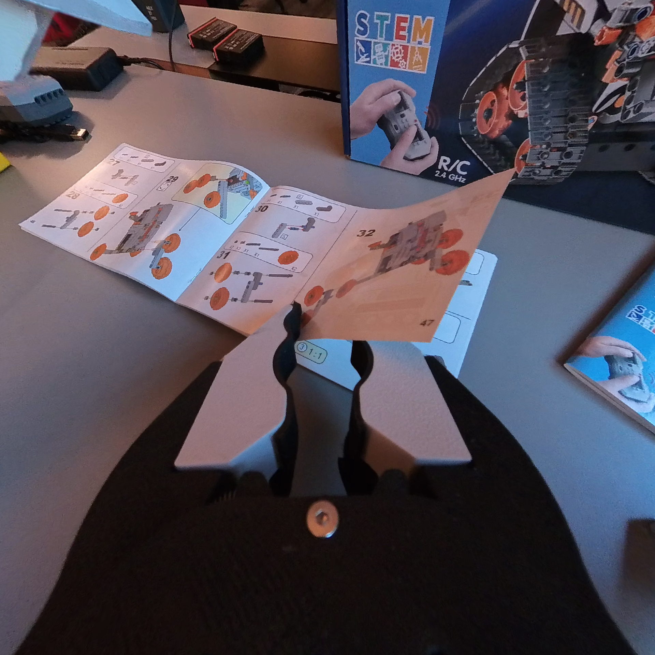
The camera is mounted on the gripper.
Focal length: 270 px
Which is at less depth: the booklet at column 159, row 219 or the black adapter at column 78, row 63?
The booklet
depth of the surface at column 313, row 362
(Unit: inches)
Around 6.4 in
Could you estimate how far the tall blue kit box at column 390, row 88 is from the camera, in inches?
Around 7.1 in
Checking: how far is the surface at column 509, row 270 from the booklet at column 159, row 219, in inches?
Around 10.1 in
